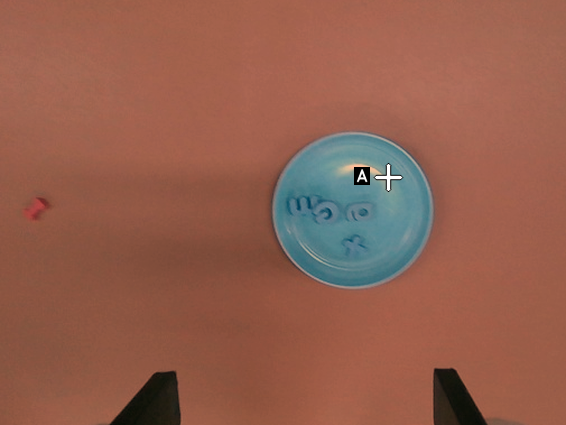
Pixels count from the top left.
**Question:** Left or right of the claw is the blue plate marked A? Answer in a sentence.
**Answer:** The blue plate marked A is positioned to the gripper's right.

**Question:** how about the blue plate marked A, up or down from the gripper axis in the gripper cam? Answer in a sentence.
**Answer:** In image space, the end effector points at the blue plate marked A after moving up.

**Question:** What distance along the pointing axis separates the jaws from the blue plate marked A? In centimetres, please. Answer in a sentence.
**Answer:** Along the gripper's pointing direction, the blue plate marked A lies ahead of the fingertips by 39.6 cm.

